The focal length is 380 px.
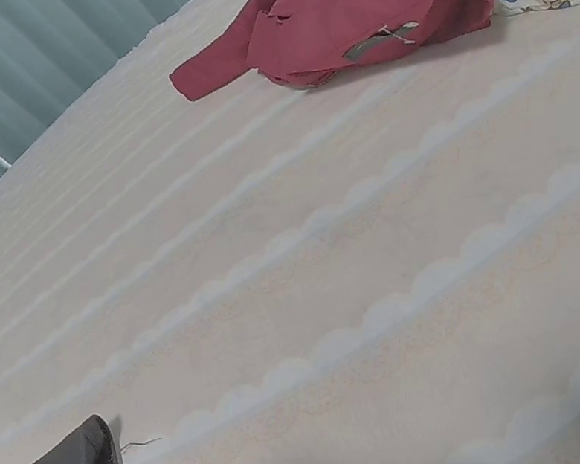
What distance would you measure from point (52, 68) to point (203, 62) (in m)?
1.233

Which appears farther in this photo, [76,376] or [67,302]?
[67,302]

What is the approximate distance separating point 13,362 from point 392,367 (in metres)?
0.372

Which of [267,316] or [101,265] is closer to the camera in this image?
[267,316]

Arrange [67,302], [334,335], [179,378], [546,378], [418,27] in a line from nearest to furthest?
1. [546,378]
2. [334,335]
3. [179,378]
4. [418,27]
5. [67,302]

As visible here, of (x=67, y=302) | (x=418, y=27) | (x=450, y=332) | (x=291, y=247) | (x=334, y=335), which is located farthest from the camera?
(x=67, y=302)

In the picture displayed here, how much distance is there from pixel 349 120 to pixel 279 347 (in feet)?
0.584

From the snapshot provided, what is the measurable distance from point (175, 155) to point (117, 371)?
0.791 feet

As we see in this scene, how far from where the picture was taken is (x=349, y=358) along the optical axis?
0.175 meters

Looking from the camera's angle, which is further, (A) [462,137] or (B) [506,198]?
(A) [462,137]

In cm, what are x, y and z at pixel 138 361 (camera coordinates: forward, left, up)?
(23.4, 10.1, -8.5)

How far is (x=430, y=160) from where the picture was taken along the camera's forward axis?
9.09 inches

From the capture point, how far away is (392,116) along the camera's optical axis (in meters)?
0.272

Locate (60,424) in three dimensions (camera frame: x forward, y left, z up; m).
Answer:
(0.230, 0.169, -0.141)

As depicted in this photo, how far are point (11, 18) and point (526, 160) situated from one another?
5.377 feet

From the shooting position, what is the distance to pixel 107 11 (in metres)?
1.237

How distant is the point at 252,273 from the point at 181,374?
7.6 centimetres

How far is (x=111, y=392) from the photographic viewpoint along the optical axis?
227 millimetres

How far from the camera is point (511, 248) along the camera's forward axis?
0.174 metres

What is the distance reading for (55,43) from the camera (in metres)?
1.228

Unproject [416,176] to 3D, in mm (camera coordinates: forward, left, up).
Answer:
(228, -74, 33)

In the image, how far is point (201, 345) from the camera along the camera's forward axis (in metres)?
0.219

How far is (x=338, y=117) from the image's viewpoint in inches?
11.80
